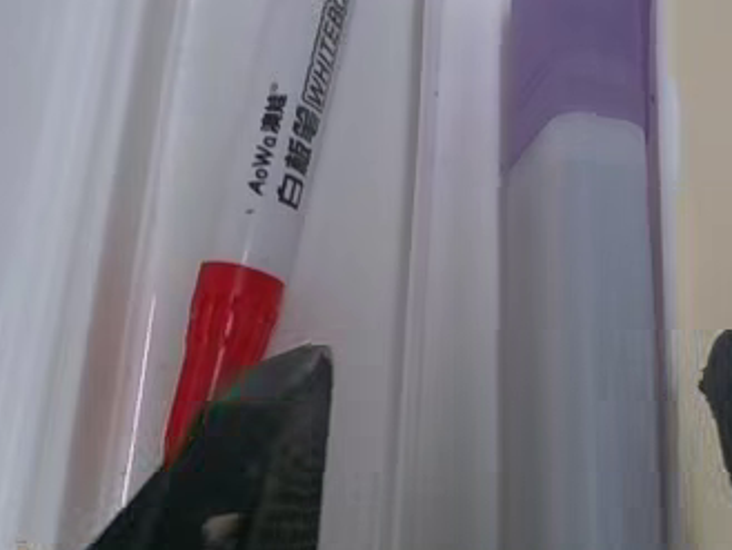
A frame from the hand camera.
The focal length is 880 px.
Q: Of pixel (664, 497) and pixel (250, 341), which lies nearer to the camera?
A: Pixel (664, 497)
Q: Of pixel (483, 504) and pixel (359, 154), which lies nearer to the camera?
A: Pixel (483, 504)
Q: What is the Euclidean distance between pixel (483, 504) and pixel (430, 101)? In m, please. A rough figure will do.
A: Roughly 0.07 m
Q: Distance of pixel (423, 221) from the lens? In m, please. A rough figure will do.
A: Roughly 0.15 m
